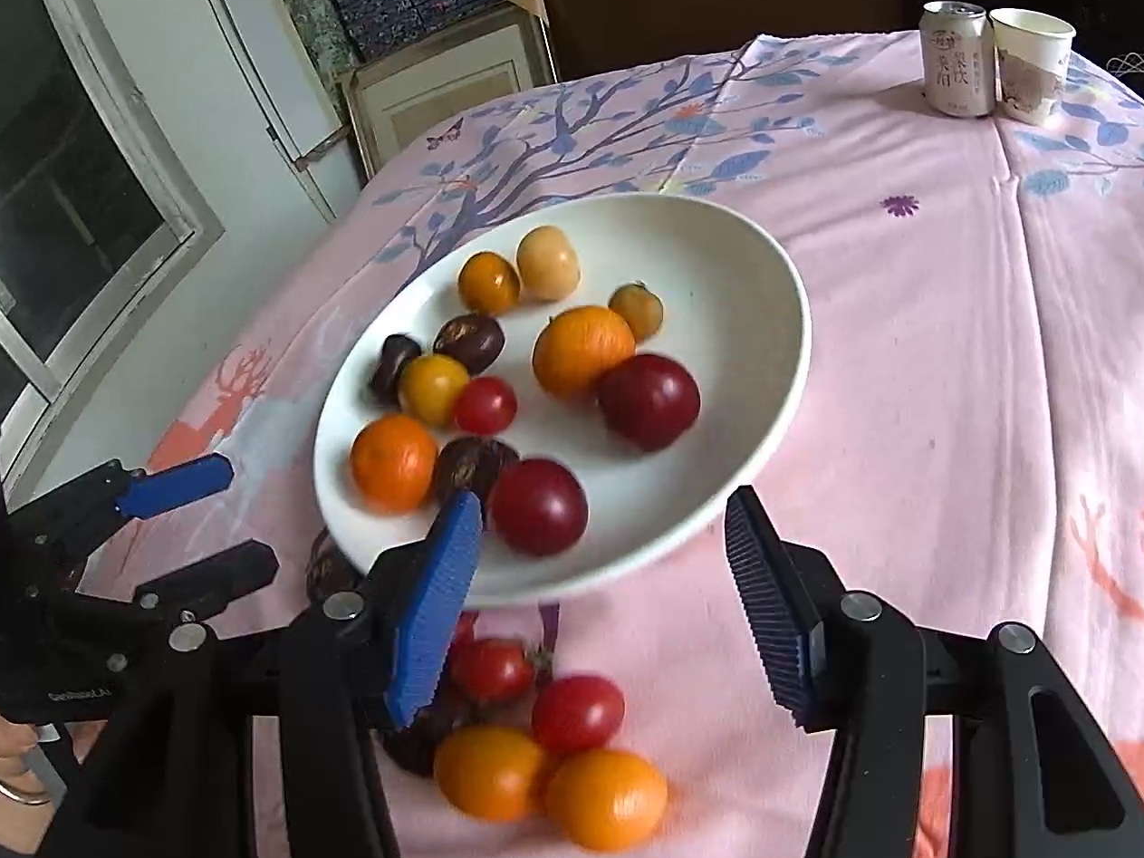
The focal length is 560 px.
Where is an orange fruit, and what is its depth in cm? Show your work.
Position in the image: (588, 339)
Endpoints: (539, 383), (618, 314)
Size in pixels = √((618 - 539)² + (383 - 314)²) = 105 px
Real size ≈ 4.6 cm
Depth = focal length · real size / size in pixels = 560 · 4.6 / 105 = 24.5 cm
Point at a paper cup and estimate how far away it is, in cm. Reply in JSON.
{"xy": [1031, 40], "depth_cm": 26.8}
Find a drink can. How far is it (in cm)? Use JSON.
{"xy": [955, 32], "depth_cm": 30.8}
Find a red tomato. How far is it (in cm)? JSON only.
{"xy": [578, 711], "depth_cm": 15.1}
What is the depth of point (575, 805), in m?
0.122
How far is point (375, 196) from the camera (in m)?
0.591
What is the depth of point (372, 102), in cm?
133.5
